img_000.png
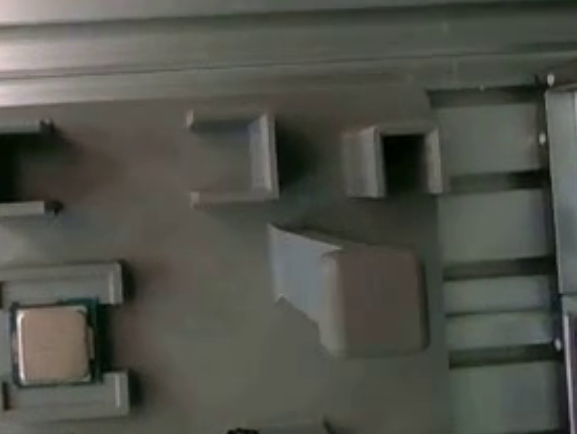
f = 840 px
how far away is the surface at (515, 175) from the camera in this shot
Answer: 0.406 m
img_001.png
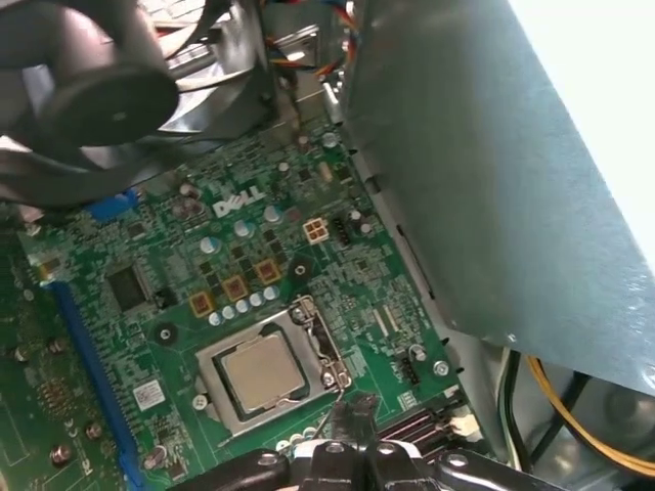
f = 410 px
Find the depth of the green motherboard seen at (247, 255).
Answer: 0.209 m
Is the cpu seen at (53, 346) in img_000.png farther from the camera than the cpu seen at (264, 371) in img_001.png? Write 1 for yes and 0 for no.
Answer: 1
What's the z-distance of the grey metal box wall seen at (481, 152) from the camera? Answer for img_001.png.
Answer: 0.109 m
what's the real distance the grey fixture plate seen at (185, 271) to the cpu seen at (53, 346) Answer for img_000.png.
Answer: 0.066 m
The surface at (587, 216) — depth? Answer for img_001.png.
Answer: 0.080 m
